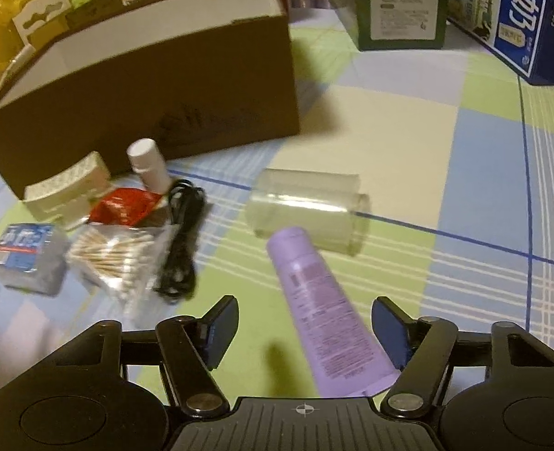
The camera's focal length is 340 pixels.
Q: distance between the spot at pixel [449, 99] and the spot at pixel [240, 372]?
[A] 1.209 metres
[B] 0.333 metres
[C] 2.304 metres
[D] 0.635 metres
[B] 0.333 metres
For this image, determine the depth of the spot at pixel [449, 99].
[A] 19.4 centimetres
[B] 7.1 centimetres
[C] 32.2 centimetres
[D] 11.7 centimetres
[C] 32.2 centimetres
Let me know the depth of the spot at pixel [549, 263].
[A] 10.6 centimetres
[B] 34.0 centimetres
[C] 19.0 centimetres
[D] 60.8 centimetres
[C] 19.0 centimetres
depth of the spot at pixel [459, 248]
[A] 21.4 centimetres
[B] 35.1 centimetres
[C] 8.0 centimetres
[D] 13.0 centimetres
[A] 21.4 centimetres
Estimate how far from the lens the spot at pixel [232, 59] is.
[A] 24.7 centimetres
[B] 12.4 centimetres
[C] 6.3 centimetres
[A] 24.7 centimetres
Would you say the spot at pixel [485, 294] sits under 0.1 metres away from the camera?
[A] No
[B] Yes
[A] No
